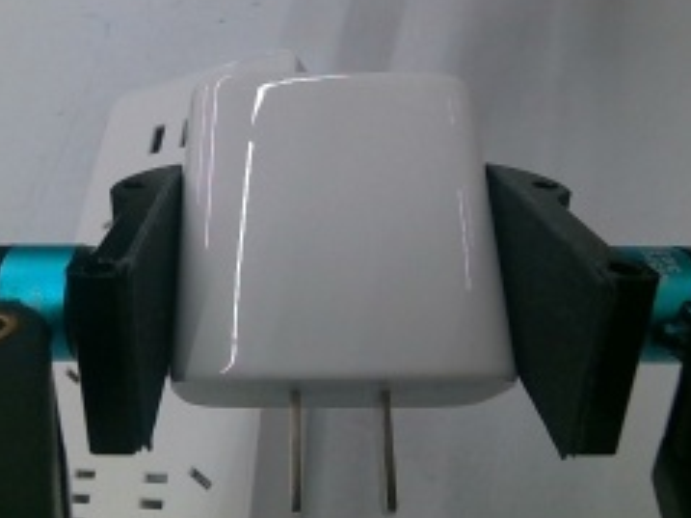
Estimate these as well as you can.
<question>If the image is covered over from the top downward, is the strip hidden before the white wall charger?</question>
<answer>no</answer>
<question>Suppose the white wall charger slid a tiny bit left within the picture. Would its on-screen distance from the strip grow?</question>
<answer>no</answer>
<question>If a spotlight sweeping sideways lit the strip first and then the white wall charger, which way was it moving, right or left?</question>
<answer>right</answer>
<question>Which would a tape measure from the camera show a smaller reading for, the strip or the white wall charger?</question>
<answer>the white wall charger</answer>
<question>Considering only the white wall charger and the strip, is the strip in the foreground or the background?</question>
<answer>the background</answer>
